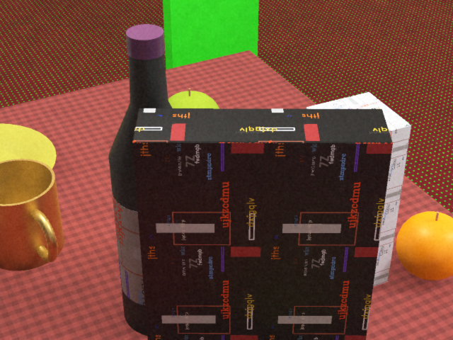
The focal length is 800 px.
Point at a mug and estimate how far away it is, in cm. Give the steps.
Position in the image: (28, 215)
Edge pixels: (32, 159), (32, 268)
Size in the image = 268 - 159 = 109 px
Actual size ~ 11.8 cm
Depth = focal length * actual size / size in the image = 800 * 11.8 / 109 = 86.6 cm
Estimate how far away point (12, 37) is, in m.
3.114
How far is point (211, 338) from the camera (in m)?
0.688
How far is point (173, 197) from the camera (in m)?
0.604
